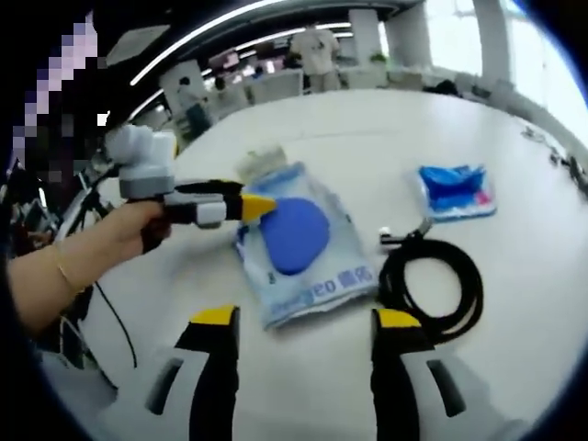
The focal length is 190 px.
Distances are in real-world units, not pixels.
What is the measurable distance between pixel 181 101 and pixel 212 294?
3674mm

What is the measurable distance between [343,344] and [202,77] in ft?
18.446

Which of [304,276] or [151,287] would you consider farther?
[151,287]

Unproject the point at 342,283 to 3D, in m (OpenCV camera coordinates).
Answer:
(0.031, 0.047, 0.149)

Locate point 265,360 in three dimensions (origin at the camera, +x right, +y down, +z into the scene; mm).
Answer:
(-31, 115, 132)

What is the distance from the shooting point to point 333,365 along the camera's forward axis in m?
0.121

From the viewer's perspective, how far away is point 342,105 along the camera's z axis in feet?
1.872

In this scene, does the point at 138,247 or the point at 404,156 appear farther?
the point at 404,156

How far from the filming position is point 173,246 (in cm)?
25.4

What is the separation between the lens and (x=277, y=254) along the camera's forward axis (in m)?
0.193

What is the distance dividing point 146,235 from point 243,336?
5.82 inches

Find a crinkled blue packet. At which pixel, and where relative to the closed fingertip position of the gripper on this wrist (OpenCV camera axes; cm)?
(457, 191), offset (19.2, -9.8, 6.9)

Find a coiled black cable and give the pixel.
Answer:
(432, 285)

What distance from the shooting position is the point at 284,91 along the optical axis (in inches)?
53.45

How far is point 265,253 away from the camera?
0.203 m

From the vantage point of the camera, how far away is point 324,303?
0.141 m

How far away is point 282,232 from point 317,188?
78 mm

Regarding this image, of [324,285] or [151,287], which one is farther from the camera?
[151,287]

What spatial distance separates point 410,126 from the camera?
380 mm
